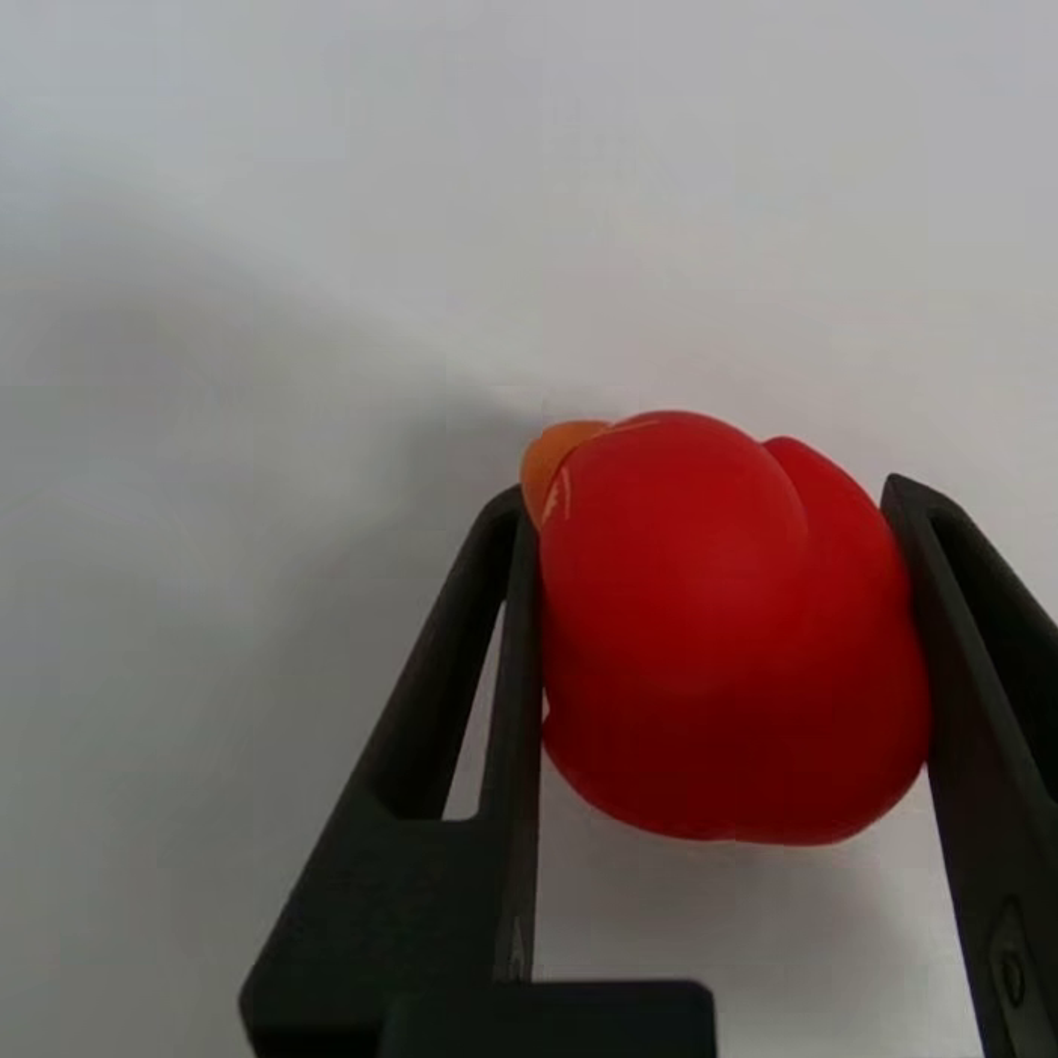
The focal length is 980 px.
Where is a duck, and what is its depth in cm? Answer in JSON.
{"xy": [728, 632], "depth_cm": 9.3}
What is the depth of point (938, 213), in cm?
15.8
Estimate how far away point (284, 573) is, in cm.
14.5
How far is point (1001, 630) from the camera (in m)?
0.10
